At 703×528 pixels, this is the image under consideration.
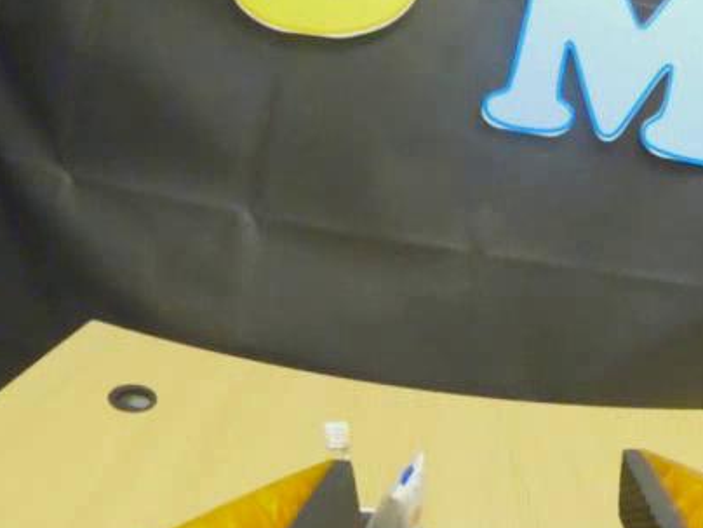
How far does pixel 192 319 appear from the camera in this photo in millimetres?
919

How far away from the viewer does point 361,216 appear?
0.82 metres

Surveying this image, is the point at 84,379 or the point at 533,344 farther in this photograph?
the point at 533,344

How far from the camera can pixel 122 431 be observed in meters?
0.61

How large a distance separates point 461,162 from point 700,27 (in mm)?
445

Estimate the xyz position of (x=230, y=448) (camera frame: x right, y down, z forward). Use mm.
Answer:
(-150, 241, 612)

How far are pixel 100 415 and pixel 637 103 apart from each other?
87.4 cm

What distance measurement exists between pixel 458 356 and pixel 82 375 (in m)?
0.56

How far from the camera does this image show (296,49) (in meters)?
0.77

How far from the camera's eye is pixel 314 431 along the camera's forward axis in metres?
0.67

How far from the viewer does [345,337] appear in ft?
2.88

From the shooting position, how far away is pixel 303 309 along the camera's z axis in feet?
2.88

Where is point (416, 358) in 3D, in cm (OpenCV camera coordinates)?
(9.8, 16.9, 86.7)

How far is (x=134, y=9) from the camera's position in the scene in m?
0.80

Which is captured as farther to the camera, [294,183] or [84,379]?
[294,183]

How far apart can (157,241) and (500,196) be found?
0.56 m
